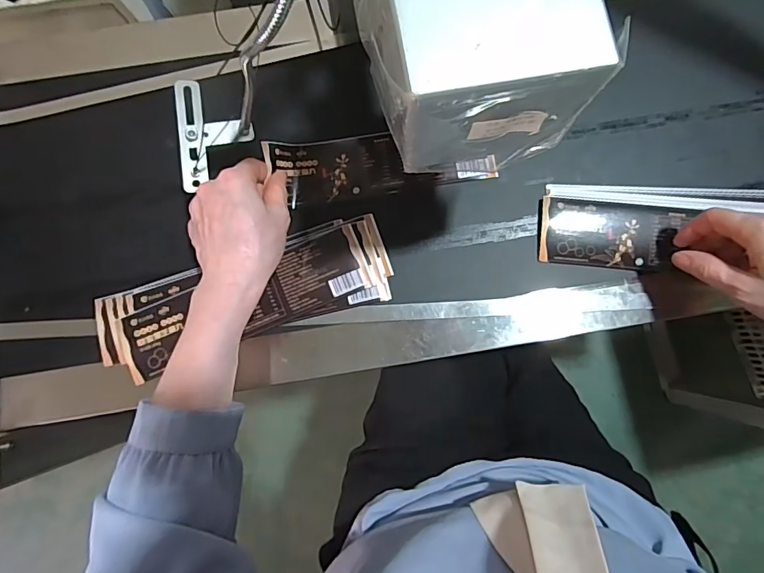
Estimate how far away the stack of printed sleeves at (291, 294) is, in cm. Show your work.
Opposite edges: (98, 349), (387, 253)
Actual span ~ 28.9 cm
Span in the image = sqrt((387 - 98)**2 + (349 - 253)**2) = 305 px
Focal length ~ 470 px
Distance from the camera = focal length * actual span / span in the image = 470 * 28.9 / 305 = 44.5 cm
